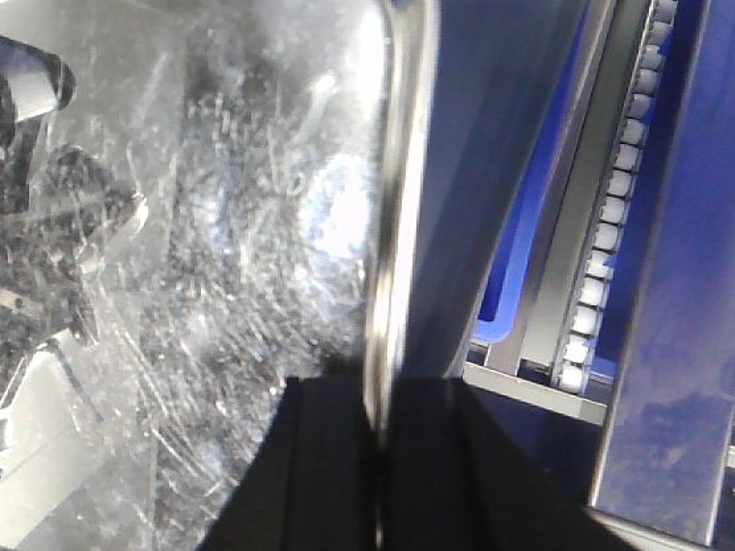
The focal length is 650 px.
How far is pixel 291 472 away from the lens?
87 mm

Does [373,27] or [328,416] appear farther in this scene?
[373,27]

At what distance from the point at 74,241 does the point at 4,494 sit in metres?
0.07

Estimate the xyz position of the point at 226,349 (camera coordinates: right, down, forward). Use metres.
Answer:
(-0.032, 0.017, 0.151)

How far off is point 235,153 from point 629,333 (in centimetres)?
14.1

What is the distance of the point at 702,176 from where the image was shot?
0.22 metres

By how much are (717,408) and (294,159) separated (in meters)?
0.15

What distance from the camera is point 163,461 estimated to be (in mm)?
161

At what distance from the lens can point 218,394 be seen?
154mm

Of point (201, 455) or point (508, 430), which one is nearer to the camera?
point (201, 455)

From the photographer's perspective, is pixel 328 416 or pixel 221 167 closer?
pixel 328 416

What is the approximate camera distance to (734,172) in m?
0.22

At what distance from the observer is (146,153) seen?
0.15m

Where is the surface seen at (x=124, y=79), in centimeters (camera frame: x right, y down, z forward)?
(-5.7, -4.6, 15.2)

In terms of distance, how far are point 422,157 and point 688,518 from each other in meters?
0.14

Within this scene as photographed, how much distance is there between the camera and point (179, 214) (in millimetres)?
151

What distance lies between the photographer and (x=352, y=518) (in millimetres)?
78
